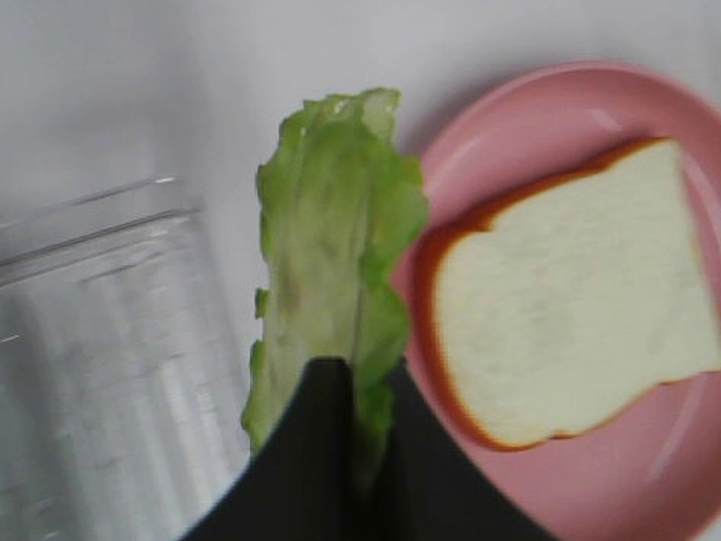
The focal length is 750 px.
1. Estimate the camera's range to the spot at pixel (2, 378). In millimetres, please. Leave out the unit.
258
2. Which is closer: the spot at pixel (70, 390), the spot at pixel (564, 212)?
spot at pixel (70, 390)
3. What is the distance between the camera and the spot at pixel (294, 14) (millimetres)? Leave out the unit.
292
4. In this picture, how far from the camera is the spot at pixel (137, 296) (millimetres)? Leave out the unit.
273
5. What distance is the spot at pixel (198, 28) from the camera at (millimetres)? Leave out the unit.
279
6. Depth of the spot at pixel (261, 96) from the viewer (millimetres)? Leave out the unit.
288
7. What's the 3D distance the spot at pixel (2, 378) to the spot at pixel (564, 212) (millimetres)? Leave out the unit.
219
